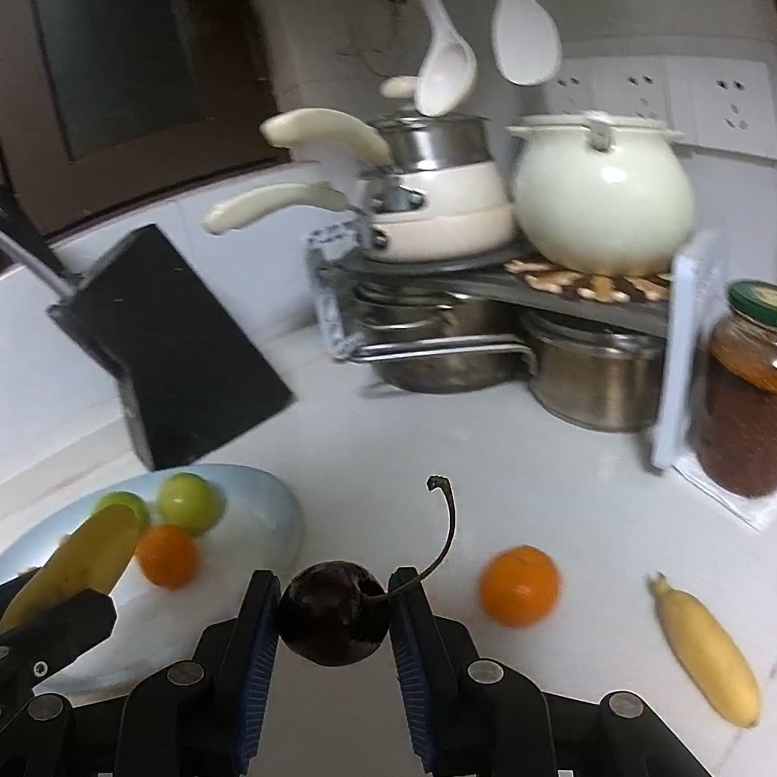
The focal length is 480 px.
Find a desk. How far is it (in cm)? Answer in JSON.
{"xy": [481, 467], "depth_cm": 37.0}
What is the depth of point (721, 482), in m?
0.27
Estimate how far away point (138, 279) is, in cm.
36.5
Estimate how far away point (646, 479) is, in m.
0.31
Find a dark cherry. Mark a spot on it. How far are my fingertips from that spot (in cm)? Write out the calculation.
Where the fingertips would meet: at (336, 588), depth ≈ 12.9 cm
Dark cherry: at (332, 612), depth ≈ 10.5 cm
Forward = object depth - fingertip depth = 10.5 - 12.9 = -2.4 cm
Right of the fingertips ≈ -0.1 cm
Down from the fingertips ≈ -0.1 cm
Distance = √(forward² + right² + down²) = √((-2.4)² + (-0.1)² + (-0.1)²) = 2.4 cm
